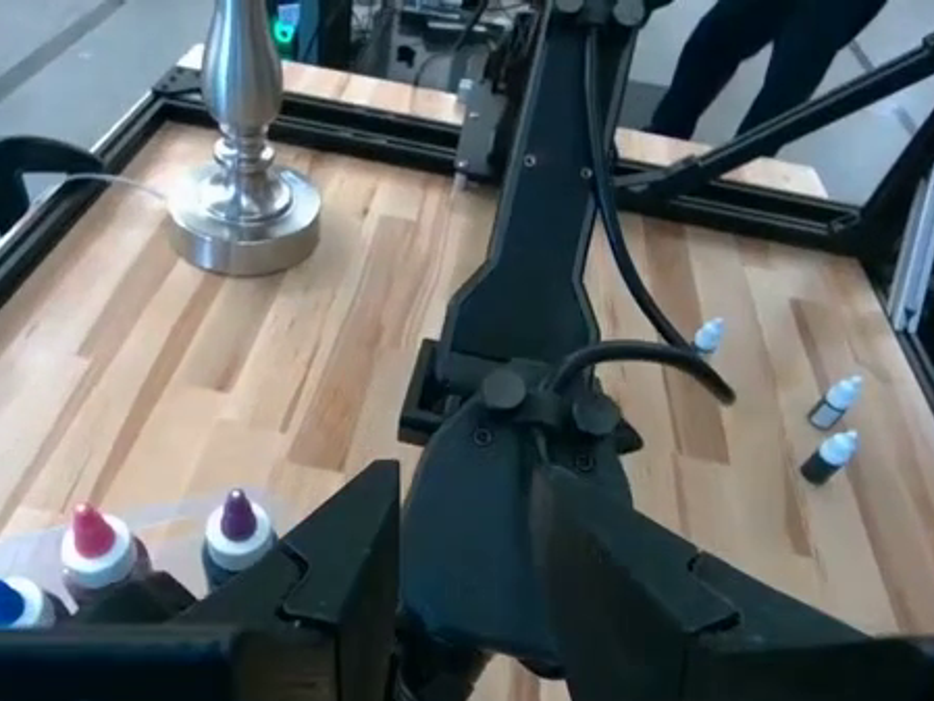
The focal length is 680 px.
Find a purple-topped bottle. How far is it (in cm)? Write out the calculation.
Location: (238, 531)
Opposite edges: (203, 554), (264, 511)
Apparent size = √((264 - 203)² + (554 - 511)²) = 75 px
Real size ≈ 3.2 cm
Depth = focal length · real size / apparent size = 680 · 3.2 / 75 = 29.0 cm
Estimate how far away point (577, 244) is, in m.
0.273
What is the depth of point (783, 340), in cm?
59.9
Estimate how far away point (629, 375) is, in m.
0.541
